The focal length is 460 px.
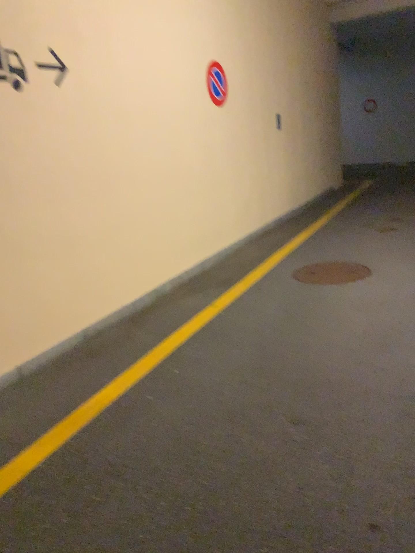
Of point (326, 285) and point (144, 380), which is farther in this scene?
point (326, 285)

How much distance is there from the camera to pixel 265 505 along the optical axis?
6.03ft

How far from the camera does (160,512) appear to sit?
186 centimetres

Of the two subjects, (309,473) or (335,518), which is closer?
(335,518)

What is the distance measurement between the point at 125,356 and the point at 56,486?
4.30ft

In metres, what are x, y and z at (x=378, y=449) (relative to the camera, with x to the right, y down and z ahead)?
(0.78, 0.81, 2.08)

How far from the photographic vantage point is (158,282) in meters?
4.59

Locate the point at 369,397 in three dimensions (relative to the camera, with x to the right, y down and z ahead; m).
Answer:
(0.89, 0.69, 2.49)

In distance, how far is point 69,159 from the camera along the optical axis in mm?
3508

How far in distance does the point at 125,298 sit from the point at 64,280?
769 millimetres

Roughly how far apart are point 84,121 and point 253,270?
7.62 ft

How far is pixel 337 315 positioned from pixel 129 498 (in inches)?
87.8

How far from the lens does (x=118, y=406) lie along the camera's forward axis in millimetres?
2678

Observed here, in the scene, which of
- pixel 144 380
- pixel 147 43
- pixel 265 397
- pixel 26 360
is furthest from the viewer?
pixel 147 43

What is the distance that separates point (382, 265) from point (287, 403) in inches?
107

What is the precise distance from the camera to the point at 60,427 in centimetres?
254

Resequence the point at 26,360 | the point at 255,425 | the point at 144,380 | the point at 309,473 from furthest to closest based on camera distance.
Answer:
the point at 26,360
the point at 144,380
the point at 255,425
the point at 309,473

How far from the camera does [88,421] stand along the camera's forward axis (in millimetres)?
2559

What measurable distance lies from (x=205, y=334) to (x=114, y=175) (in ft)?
5.25

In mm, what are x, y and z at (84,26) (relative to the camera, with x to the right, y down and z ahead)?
(-955, -1912, 3584)

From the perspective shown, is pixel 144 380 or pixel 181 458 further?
pixel 144 380

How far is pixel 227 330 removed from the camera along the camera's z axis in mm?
3592

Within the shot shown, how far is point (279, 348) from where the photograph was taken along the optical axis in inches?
125
